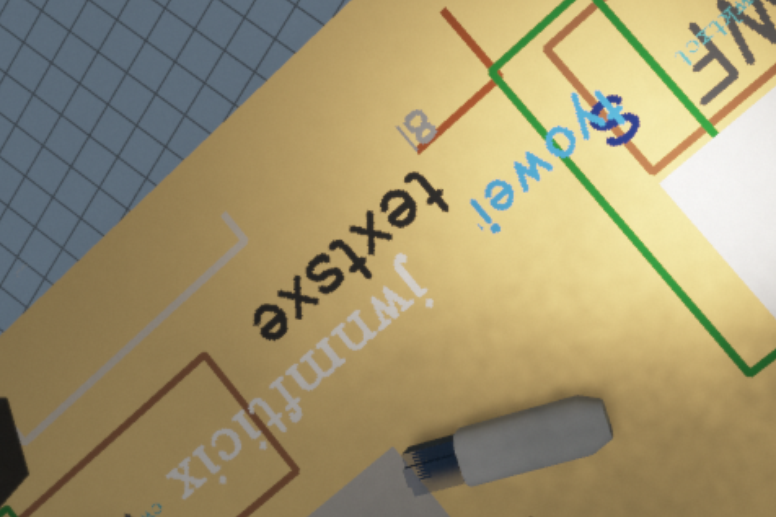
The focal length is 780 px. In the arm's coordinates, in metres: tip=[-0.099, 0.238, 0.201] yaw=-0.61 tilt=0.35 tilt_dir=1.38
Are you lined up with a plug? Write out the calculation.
Plug: pixel (509, 446)
Where the gripper would land: (530, 308)
Offset right in the picture ≈ -0.005 m
Offset up in the picture ≈ -0.034 m
Picture right, in the arm's axes = (cos(yaw), sin(yaw)) = (cos(-0.61), sin(-0.61)) = (0.820, -0.573)
Picture up, in the arm's axes = (-sin(yaw), cos(yaw)) = (0.573, 0.820)
Move = offset right · picture right + offset up · picture up = -0.005 · (0.820, -0.573) + (-0.034) · (0.573, 0.820) = (-0.024, -0.025) m
Target = tip + move = (-0.099, 0.238) + (-0.024, -0.025) = (-0.123, 0.213) m
Length of the move = √((-0.024)² + (-0.025)²) = 0.035 m
Lined up (within 0.02 m)? 0.035 ≥ 0.02, so no
